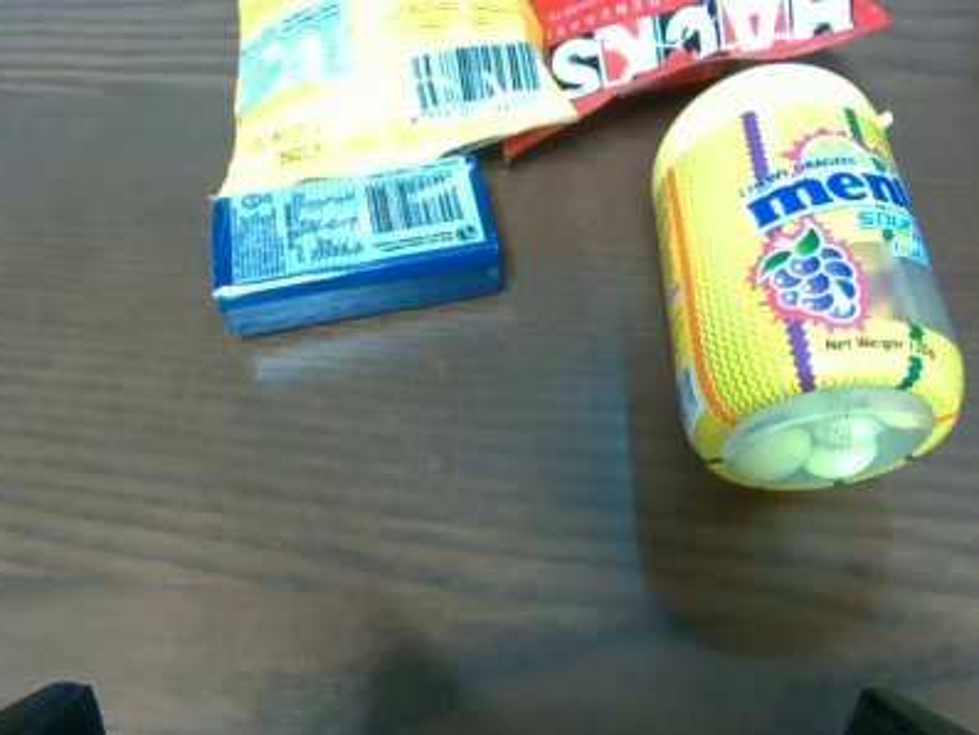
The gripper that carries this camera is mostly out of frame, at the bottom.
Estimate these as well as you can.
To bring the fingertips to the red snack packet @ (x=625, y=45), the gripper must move 2 in right, 3 in up and 8 in forward.
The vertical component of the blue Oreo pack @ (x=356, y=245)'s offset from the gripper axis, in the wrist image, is 1 in up.
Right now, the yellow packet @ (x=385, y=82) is 8 in from the gripper tips.
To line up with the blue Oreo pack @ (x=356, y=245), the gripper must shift left.
